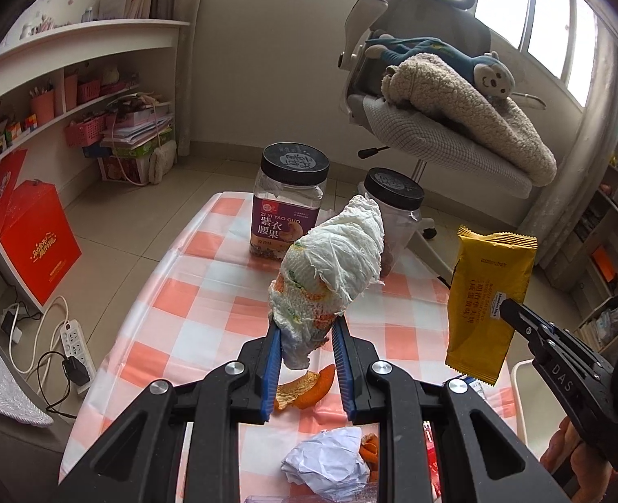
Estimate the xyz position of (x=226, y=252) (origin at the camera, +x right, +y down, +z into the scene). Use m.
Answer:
(-0.135, 0.002, 0.399)

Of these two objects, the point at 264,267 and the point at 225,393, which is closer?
the point at 225,393

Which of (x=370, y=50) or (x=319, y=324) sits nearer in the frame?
(x=319, y=324)

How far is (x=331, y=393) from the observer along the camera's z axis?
0.867ft

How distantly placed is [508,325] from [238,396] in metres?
0.209

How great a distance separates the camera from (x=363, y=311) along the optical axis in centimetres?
36.2

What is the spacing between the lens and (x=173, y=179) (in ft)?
3.367

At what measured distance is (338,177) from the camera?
124.6 centimetres

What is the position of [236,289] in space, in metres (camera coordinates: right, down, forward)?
(-0.105, 0.054, 0.352)

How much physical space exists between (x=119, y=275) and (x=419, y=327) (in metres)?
0.796

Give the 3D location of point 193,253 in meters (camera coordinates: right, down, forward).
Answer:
(-0.189, 0.003, 0.384)

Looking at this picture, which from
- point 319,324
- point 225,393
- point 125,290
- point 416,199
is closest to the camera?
point 225,393

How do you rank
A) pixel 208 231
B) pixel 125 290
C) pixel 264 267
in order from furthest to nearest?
pixel 125 290
pixel 208 231
pixel 264 267

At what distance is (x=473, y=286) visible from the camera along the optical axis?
7.07 inches

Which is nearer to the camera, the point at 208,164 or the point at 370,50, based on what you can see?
the point at 370,50

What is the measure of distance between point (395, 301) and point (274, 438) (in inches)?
10.81

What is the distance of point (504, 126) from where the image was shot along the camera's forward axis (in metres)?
0.348

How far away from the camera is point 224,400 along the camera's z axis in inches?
2.32

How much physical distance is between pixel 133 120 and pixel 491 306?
46.31 inches

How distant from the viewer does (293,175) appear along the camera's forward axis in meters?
0.301

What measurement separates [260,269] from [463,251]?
0.291m

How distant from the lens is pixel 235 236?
0.429 m

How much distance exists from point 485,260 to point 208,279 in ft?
1.151
